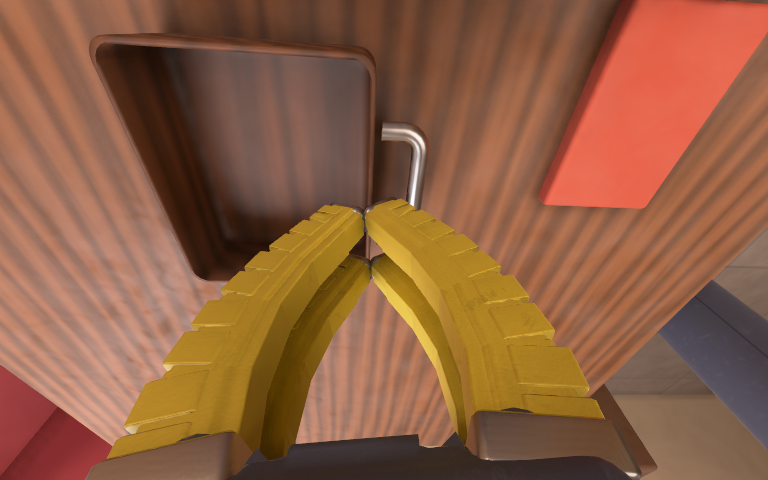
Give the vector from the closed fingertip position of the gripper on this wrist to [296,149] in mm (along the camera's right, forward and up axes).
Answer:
(-50, 44, 61)

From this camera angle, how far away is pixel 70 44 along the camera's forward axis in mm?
156

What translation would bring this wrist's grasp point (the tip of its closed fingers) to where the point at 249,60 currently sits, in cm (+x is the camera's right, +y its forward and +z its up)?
(-6.7, 1.4, 10.2)

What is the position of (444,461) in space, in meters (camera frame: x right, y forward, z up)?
(0.010, 0.048, -0.038)

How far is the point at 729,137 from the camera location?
0.650 feet

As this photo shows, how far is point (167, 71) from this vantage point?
0.523 ft

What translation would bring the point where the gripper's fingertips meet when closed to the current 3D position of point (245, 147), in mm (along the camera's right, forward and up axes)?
(-84, 42, 62)

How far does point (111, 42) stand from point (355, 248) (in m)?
0.170

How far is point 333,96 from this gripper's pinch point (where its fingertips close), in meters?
0.094

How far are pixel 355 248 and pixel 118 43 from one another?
169mm

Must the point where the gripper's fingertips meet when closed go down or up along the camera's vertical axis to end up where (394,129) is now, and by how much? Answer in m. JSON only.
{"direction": "up", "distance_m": 0.058}

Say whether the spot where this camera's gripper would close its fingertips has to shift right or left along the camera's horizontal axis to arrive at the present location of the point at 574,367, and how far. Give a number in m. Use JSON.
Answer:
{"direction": "right", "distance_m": 0.049}

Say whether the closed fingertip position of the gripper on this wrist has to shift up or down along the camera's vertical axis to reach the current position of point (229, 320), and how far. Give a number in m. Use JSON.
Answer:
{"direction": "down", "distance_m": 0.021}

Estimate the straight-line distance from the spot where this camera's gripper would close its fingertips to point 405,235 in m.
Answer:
0.040

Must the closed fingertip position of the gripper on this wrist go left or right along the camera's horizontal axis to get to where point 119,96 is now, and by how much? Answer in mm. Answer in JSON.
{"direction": "left", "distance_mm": 113}

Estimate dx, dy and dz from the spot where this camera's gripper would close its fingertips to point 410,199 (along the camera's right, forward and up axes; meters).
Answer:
(0.024, 0.025, 0.025)

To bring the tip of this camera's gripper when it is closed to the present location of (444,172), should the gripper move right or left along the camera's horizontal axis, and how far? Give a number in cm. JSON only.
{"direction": "right", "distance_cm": 5.2}

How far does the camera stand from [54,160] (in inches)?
7.61

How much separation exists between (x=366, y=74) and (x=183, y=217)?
142mm

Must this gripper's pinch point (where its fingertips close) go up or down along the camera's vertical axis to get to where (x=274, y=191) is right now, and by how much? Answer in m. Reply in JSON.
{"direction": "up", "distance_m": 0.036}
